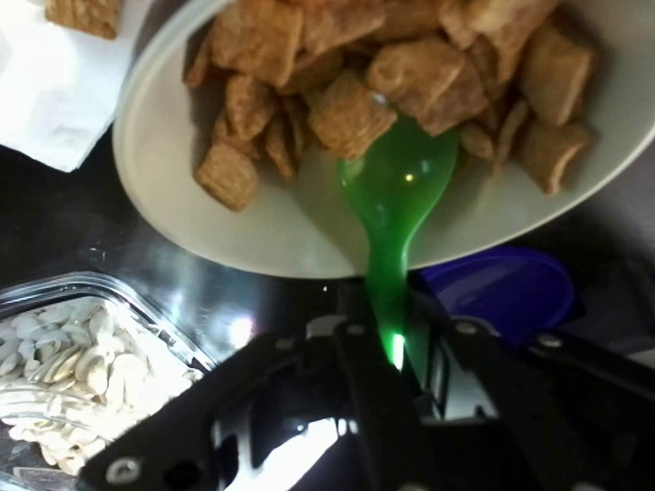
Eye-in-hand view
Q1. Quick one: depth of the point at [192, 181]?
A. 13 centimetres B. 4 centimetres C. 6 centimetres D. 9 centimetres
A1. A.

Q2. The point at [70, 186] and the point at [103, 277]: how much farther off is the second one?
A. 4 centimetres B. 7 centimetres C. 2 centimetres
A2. A.

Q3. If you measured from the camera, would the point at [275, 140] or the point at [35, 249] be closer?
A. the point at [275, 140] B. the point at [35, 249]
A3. A.

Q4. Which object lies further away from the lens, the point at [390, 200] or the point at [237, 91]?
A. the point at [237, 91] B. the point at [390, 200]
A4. B.

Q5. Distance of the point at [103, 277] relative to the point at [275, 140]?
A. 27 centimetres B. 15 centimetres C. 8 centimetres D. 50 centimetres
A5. B.

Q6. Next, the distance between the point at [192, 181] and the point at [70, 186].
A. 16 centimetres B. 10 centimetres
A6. B.

